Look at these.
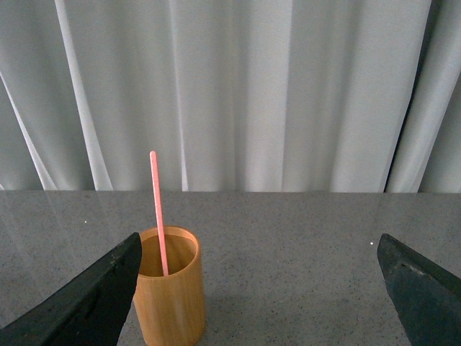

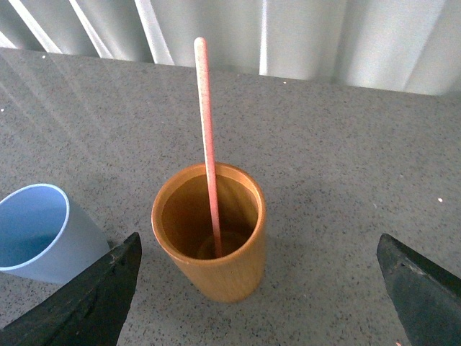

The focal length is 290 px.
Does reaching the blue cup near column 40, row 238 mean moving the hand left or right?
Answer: Left
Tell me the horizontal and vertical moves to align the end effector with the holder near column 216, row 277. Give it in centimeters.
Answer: Left: 1.8 cm, down: 9.5 cm
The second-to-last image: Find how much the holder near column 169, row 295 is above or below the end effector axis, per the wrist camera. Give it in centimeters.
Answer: Down: 17.9 cm
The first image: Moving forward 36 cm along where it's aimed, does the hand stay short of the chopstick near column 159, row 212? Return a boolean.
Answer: False
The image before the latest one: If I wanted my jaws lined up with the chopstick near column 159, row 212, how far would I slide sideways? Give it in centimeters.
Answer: Left: 9.2 cm
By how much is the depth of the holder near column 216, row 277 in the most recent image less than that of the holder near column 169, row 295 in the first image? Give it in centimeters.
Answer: 8.4 cm
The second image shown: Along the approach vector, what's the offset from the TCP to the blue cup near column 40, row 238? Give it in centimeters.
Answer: 14.9 cm
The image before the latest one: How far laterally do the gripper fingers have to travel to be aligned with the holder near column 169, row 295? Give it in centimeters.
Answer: Left: 7.0 cm
